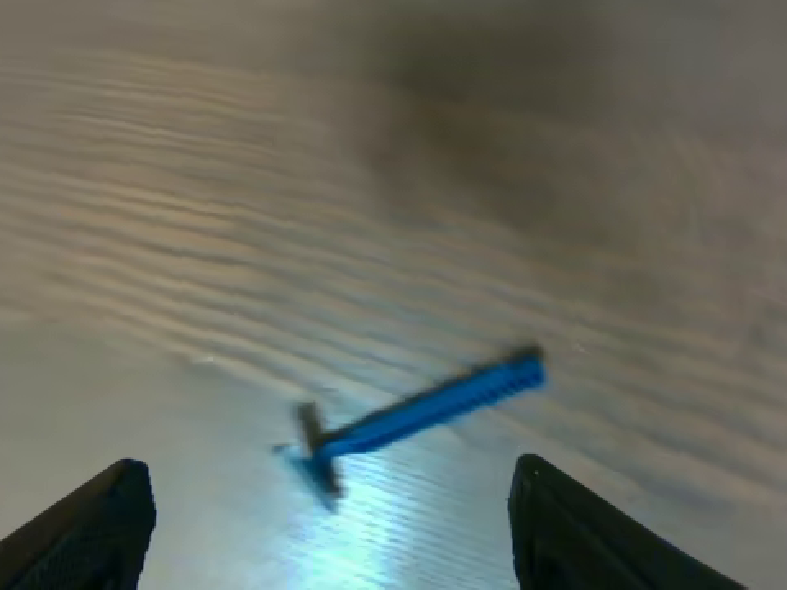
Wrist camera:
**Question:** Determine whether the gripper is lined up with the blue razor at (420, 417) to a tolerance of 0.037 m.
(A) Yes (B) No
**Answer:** (B) No

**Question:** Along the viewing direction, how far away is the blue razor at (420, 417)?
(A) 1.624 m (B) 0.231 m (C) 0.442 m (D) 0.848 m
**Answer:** (B) 0.231 m

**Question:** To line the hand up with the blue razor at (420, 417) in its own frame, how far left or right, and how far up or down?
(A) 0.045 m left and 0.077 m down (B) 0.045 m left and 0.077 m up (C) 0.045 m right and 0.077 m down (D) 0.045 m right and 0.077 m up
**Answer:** (C) 0.045 m right and 0.077 m down

